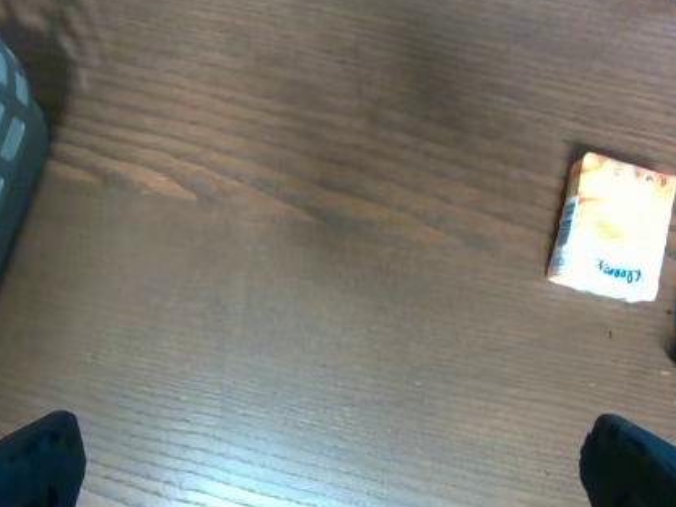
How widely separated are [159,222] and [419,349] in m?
0.17

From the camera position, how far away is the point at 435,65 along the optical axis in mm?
339

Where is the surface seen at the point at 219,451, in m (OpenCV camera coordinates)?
(-0.068, 0.114, 0.301)

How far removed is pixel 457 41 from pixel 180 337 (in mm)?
255

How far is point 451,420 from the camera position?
1.000 ft

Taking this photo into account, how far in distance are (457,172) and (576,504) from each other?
0.20 m

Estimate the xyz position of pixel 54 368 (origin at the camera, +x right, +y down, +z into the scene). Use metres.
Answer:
(-0.168, 0.068, 0.307)

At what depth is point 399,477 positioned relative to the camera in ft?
0.98

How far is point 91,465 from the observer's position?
0.30 metres

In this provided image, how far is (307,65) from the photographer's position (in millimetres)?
338

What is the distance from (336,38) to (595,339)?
0.809 ft

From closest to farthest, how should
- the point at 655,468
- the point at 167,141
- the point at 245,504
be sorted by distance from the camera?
the point at 655,468 → the point at 245,504 → the point at 167,141

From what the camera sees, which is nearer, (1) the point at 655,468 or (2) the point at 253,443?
(1) the point at 655,468

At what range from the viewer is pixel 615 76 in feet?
1.11

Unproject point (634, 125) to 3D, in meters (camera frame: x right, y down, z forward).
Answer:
(0.187, -0.081, 0.334)

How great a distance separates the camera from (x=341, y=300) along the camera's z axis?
315mm

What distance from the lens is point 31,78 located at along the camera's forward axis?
336 mm

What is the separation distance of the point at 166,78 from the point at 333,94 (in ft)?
0.35

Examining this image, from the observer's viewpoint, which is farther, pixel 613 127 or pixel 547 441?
pixel 613 127

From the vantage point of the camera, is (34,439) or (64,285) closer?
(34,439)

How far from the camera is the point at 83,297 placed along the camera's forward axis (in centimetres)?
31.4

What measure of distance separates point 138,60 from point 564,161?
10.96 inches

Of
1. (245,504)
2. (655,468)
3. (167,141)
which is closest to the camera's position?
(655,468)
